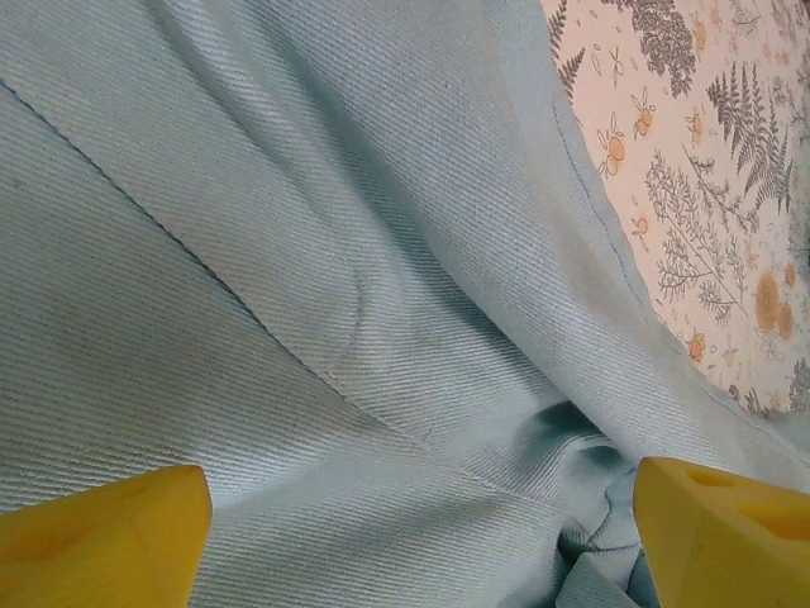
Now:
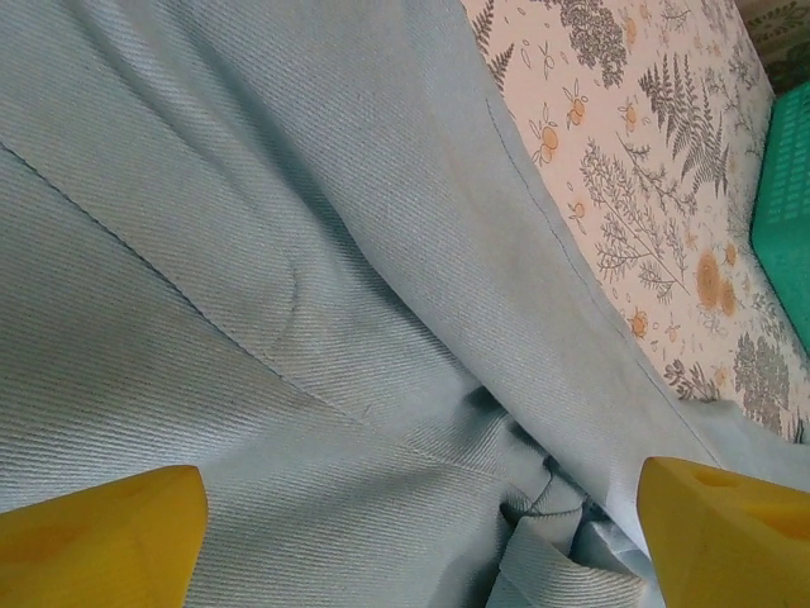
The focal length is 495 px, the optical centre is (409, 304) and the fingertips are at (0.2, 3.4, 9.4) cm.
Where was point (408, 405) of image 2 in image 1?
[470, 429]
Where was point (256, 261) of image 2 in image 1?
[320, 271]
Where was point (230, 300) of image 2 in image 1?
[294, 313]
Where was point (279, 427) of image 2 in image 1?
[340, 452]
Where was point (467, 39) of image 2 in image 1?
[542, 34]
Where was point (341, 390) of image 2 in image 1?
[403, 413]
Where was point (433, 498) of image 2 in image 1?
[492, 530]
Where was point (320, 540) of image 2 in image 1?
[376, 572]
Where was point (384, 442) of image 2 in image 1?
[443, 468]
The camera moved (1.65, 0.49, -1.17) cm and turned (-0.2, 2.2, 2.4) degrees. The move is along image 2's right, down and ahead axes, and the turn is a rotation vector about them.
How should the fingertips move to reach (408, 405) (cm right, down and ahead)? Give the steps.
Same point in image 1: (470, 429)
Lens distortion: small
Corrected for the turn = (470, 429) rotated by (0.2, -2.2, -2.4) degrees = (456, 424)
Shift in x = 456 − 408 = 48 px
Pixels from centre = 456 − 409 = 47 px
Depth = (focal length × move right − pixels from centre × move ahead) ÷ shift = (495 × 1.65 − 47 × (-1.17)) ÷ 48 = (816.75 − (-54.99)) ÷ 48 = 871.74 ÷ 48 = 18.2 cm
Right of the camera = (x − centre x) × depth ÷ focal length = (408 − 409) × 18.2 ÷ 495 = 0.0 cm
Down from the camera = (y − centre y) × depth ÷ focal length = (405 − 304) × 18.2 ÷ 495 = 3.7 cm
From the fingertips = (right, down, depth) − fingertips = (0.0, 3.7, 18.2) − (0.2, 3.4, 9.4) = (-0.2, 0.3, 8.8) cm
If I closed now, would that point be between the fingertips? no
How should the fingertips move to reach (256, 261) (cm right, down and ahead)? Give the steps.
Same point in image 1: (320, 271)
Lens distortion: small
Corrected for the turn = (320, 271) rotated by (0.2, -2.2, -2.4) degrees = (299, 273)
Shift in x = 299 − 256 = 43 px
Pixels from centre = 299 − 409 = -110 px
Depth = (focal length × move right − pixels from centre × move ahead) ÷ shift = (495 × 1.65 − (-110) × (-1.17)) ÷ 43 = (816.75 − 128.7) ÷ 43 = 688.05 ÷ 43 = 16.0 cm
Right of the camera = (x − centre x) × depth ÷ focal length = (256 − 409) × 16.0 ÷ 495 = -4.9 cm
Down from the camera = (y − centre y) × depth ÷ focal length = (261 − 304) × 16.0 ÷ 495 = -1.4 cm
From the fingertips = (right, down, depth) − fingertips = (-4.9, -1.4, 16.0) − (0.2, 3.4, 9.4) = (-5.1, -4.8, 6.6) cm
If I closed now, would that point be between the fingertips? no
